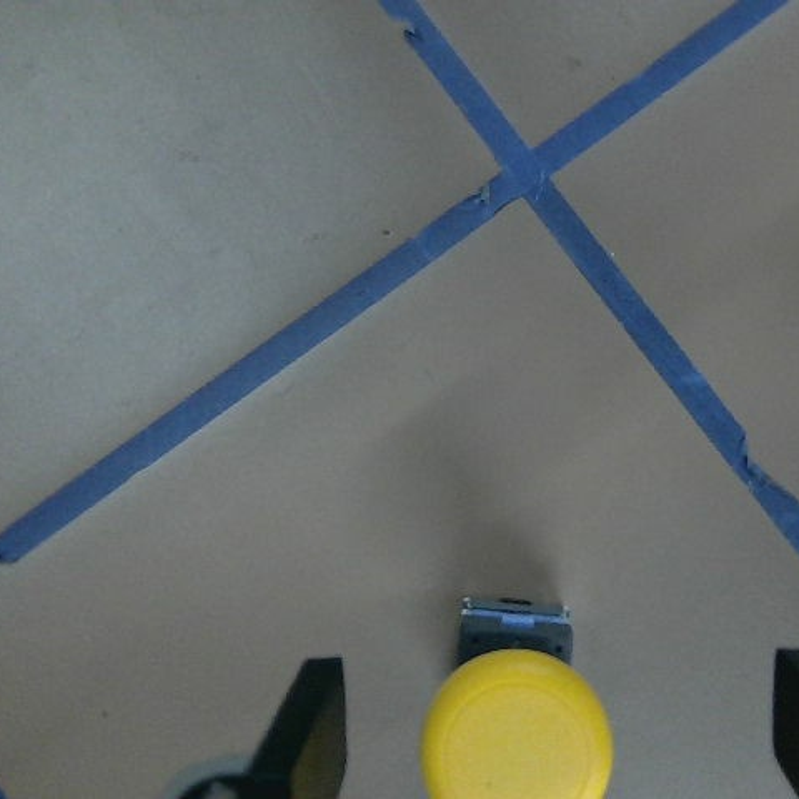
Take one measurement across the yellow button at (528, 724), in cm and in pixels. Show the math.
Real size ≈ 3.6 cm
Edges: (426, 724), (608, 724)
Size in the image = 608 − 426 = 182 px
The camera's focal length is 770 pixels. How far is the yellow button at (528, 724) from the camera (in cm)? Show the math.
Distance = focal length × real size ÷ size in the image = 770 × 3.6 ÷ 182 = 15.2 cm
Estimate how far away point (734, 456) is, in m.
0.231
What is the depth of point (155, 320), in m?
0.236
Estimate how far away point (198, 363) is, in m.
0.235
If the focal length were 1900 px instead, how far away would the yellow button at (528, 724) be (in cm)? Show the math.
Distance = focal length × real size ÷ size in the image = 1900 × 3.6 ÷ 182 = 37.6 cm
